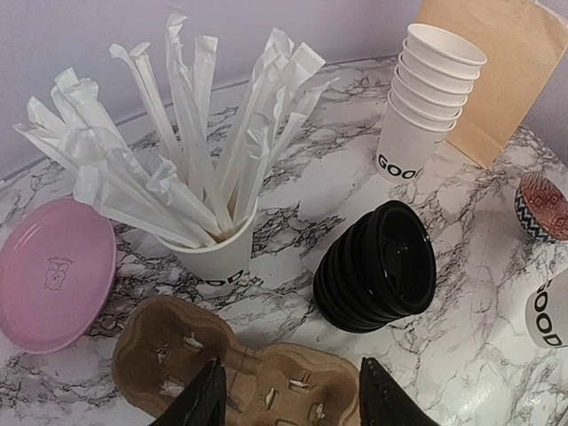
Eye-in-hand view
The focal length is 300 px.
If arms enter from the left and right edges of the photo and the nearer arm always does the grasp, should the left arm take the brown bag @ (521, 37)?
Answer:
no
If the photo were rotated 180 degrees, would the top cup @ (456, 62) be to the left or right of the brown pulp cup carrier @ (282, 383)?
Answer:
left
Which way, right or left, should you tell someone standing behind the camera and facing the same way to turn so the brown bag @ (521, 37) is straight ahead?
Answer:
right
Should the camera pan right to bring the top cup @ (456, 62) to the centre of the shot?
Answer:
yes
